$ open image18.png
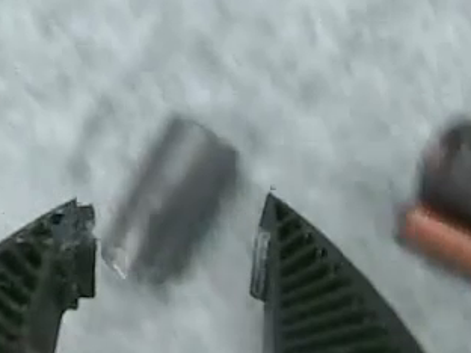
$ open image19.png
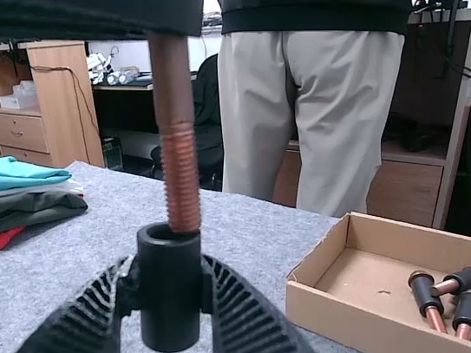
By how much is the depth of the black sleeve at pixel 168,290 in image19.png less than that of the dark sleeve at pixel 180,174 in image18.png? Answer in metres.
0.030 m.
